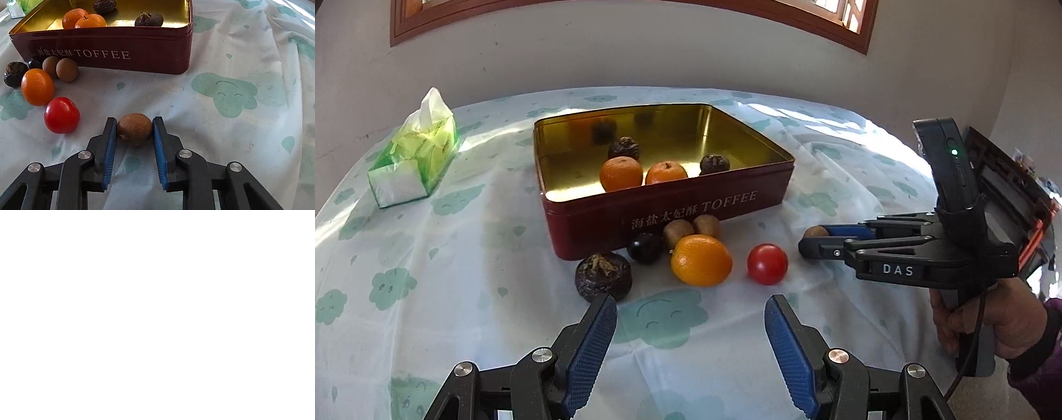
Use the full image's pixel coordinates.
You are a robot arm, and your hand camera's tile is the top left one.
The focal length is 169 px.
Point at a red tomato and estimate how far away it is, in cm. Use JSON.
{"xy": [62, 114], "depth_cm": 12.2}
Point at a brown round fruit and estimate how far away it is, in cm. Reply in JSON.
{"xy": [134, 129], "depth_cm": 10.8}
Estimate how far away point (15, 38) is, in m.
0.18
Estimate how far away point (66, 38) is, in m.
0.16
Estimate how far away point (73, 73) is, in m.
0.17
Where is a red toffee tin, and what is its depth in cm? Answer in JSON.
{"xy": [108, 52], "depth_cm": 15.8}
